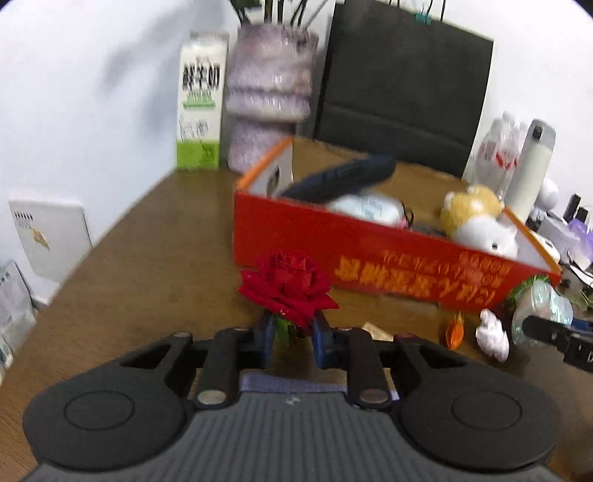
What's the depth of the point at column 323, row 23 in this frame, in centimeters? 37.1 cm
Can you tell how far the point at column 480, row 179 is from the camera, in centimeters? 47.1 cm
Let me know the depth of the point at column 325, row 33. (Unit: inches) 15.0 in
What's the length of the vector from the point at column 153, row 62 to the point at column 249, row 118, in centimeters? 28.5 cm
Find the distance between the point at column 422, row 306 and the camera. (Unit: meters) 0.224 m
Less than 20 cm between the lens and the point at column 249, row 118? no
